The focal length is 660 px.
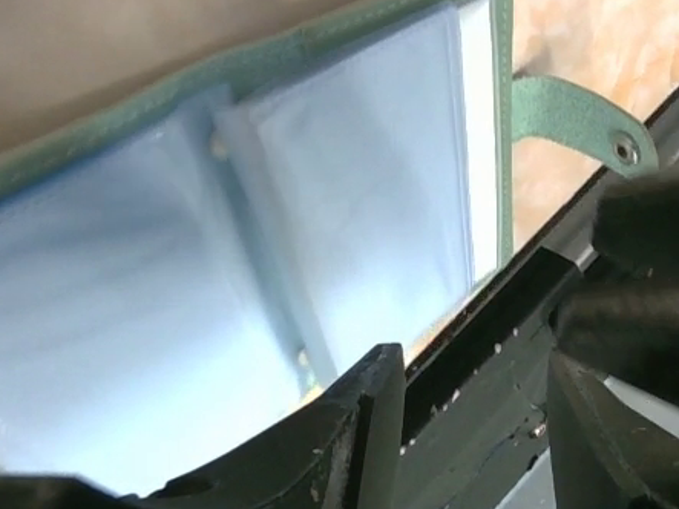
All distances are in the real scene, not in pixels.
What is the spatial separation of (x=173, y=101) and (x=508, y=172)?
0.105 metres

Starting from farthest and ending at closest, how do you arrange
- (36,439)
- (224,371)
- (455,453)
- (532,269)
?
(455,453)
(532,269)
(224,371)
(36,439)

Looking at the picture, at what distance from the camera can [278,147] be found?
14.2 centimetres

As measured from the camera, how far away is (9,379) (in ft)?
0.444

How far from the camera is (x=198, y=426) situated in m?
0.172

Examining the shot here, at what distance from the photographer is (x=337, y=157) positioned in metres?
0.153

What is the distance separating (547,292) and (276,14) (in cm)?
17.3

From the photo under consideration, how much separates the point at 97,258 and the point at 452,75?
8.8 centimetres

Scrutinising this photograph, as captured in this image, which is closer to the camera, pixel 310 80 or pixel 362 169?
pixel 310 80

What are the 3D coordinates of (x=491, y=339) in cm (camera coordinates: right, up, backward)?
(6.1, -3.4, -26.0)

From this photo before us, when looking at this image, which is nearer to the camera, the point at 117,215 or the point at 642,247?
the point at 642,247

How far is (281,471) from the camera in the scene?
0.269 feet

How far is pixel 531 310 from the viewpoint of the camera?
0.863 ft

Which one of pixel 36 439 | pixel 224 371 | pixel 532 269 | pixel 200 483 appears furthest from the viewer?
pixel 532 269

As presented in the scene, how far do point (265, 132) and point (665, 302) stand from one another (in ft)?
0.305

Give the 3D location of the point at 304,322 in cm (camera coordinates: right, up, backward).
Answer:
(-0.8, -1.8, -17.6)

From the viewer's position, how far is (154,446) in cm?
16.7

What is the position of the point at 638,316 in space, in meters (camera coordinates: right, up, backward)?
(0.032, -0.007, -0.066)

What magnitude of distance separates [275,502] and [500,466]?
0.277 m

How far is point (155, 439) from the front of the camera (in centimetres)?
16.5

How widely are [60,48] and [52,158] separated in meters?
0.018

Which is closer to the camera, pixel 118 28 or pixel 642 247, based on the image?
pixel 642 247

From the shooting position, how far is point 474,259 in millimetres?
204
